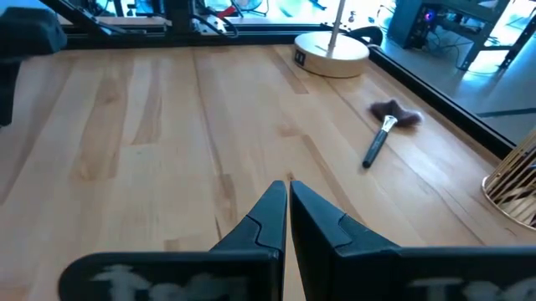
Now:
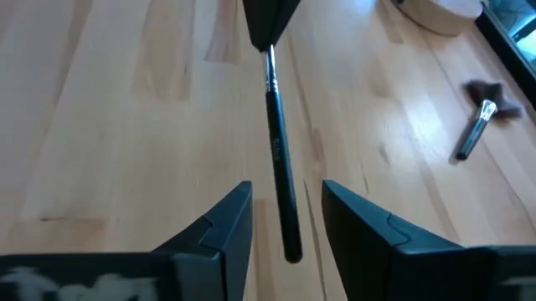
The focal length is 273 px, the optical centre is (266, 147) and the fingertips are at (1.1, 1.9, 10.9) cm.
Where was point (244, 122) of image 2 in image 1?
[161, 183]
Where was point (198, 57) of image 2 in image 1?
[126, 144]
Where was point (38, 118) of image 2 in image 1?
out of view
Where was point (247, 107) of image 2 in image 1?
[165, 171]
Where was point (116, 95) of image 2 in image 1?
[55, 186]
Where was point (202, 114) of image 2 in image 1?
[126, 184]
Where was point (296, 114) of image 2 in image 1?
[209, 166]
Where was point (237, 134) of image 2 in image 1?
[155, 193]
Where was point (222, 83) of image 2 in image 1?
[145, 158]
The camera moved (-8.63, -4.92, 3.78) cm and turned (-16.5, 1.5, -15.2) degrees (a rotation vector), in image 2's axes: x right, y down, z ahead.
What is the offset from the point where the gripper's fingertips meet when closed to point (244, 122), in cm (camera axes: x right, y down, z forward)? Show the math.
Same point in image 1: (161, 183)
Lens distortion: small
Without the rotation = (161, 183) rotated by (16.5, -1.5, 15.2) degrees = (155, 74)
Shift in x = 155 - 244 = -89 px
Pixels from centre = 155 - 266 = -111 px
Depth = (focal length * move right - pixels from centre * move ahead) / shift = (273 * (-8.63) - (-111) * 3.78) / (-89) = (-2355.99 - (-419.58)) / (-89) = -1936.41 / (-89) = 21.8 cm
Right of the camera = (x - centre x) * depth / focal length = (244 - 266) * 21.8 / 273 = -1.8 cm
Down from the camera = (y - centre y) * depth / focal length = (122 - 147) * 21.8 / 273 = -2.0 cm
From the fingertips = (right, down, depth) - fingertips = (-1.8, -2.0, 21.8) - (1.1, 1.9, 10.9) = (-2.9, -3.9, 10.9) cm
Would closing now pinch that exact spot? no
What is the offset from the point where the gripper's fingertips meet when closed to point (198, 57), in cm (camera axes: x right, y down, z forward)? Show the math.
Same point in image 1: (126, 144)
Lens distortion: small
Without the rotation = (126, 144) rotated by (16.5, -1.5, 15.2) degrees = (124, 21)
Shift in x = 124 - 198 = -74 px
Pixels from centre = 124 - 266 = -142 px
Depth = (focal length * move right - pixels from centre * move ahead) / shift = (273 * (-8.63) - (-142) * 3.78) / (-74) = (-2355.99 - (-536.76)) / (-74) = -1819.23 / (-74) = 24.6 cm
Right of the camera = (x - centre x) * depth / focal length = (198 - 266) * 24.6 / 273 = -6.1 cm
Down from the camera = (y - centre y) * depth / focal length = (57 - 147) * 24.6 / 273 = -8.1 cm
From the fingertips = (right, down, depth) - fingertips = (-6.1, -8.1, 24.6) - (1.1, 1.9, 10.9) = (-7.2, -10.0, 13.7) cm
Would closing now pinch that exact spot? no
